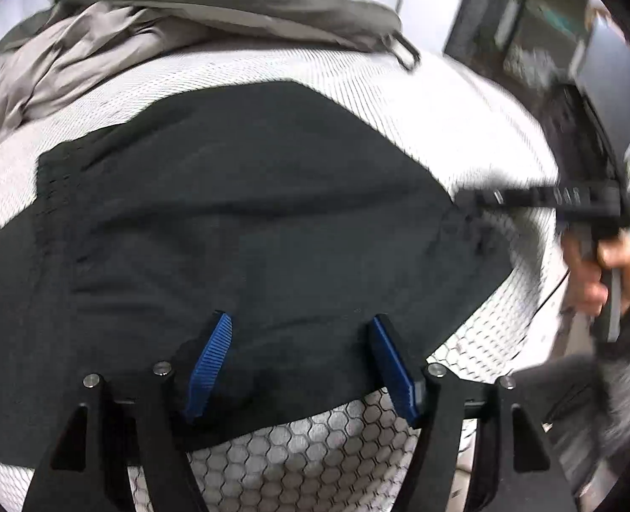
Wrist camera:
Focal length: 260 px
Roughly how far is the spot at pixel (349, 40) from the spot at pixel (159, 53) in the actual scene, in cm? 47.1 centimetres
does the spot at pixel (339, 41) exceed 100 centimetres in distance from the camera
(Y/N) N
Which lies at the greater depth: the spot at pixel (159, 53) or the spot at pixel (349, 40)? the spot at pixel (349, 40)
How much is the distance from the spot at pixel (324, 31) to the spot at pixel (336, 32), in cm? 3.5 centimetres
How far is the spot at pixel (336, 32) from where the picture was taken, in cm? 47.3 centimetres
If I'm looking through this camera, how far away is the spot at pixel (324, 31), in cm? 46.1 centimetres
